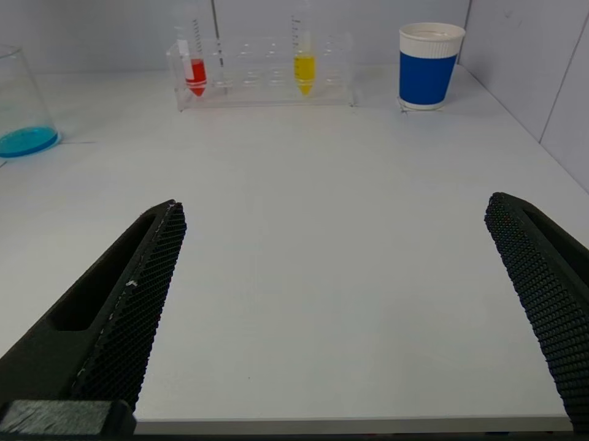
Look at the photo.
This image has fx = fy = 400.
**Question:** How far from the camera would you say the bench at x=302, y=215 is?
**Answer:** Its depth is about 356 mm.

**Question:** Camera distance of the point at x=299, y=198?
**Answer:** About 377 mm.

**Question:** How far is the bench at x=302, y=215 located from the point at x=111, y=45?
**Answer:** Best guess: 522 mm.

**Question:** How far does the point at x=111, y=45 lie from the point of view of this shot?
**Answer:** Around 667 mm.

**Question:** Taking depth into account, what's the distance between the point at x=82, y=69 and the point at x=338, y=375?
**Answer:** roughly 698 mm

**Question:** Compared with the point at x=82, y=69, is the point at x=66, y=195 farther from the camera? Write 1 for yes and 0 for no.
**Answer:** 0

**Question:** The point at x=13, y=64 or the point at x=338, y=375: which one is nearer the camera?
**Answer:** Looks like the point at x=338, y=375.

